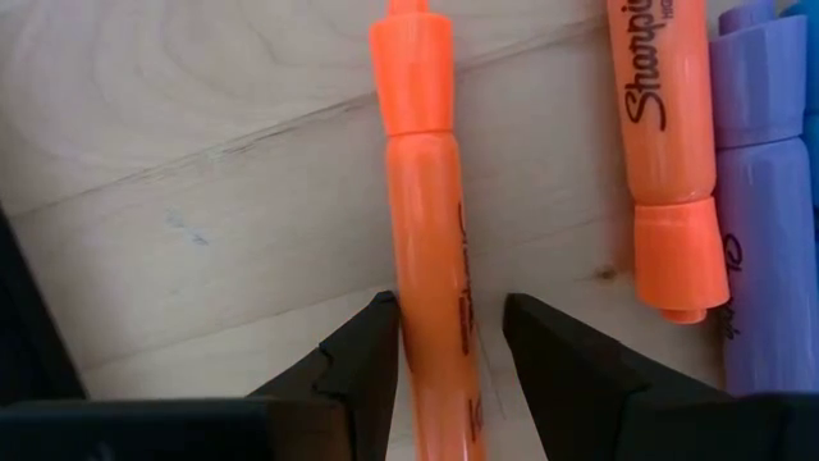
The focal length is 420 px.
fingertips to the chunky blue marker at (758,49) (inches) = 3.3
